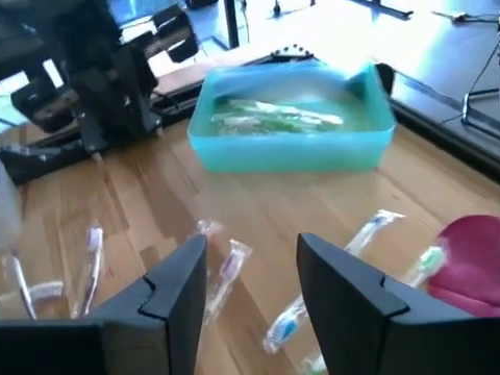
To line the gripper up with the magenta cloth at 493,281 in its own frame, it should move 23.8 cm right and 13.7 cm down.
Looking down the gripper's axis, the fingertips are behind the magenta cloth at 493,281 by 16.5 cm.
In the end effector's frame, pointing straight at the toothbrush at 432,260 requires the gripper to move down.
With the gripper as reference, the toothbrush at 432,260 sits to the right.
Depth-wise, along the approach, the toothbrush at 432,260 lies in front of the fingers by 18.4 cm.
